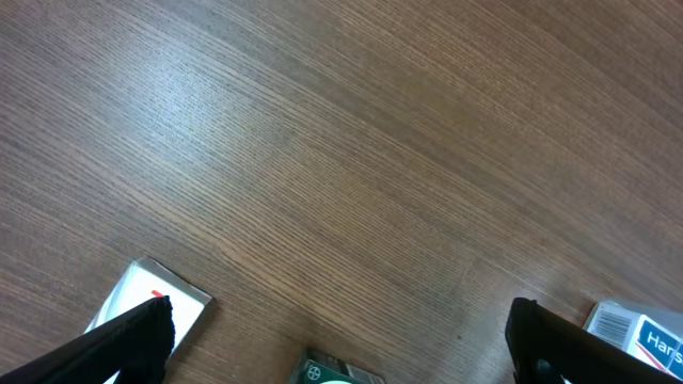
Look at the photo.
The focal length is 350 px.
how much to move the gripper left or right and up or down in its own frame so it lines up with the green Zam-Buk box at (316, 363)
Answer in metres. left by 0.016 and down by 0.121
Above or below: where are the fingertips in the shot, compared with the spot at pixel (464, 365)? above
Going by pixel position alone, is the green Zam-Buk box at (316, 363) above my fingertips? no
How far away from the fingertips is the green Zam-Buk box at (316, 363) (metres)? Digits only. 0.144
